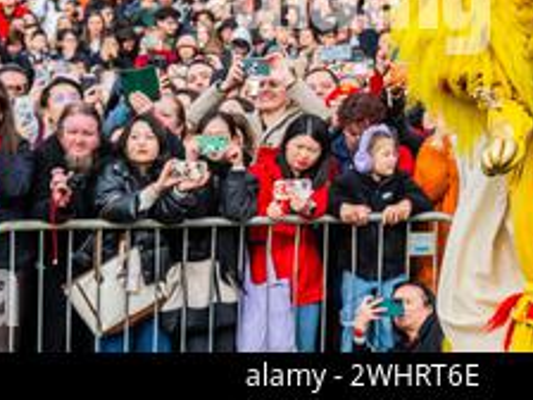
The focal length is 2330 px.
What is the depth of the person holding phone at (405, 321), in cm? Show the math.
Edges: (352, 329), (441, 329)
Real size parallel to the image plane ≈ 35.6 cm
Apparent size = 441 - 352 = 89 px
Distance = focal length × real size / apparent size = 2330 × 35.6 / 89 = 932.0 cm
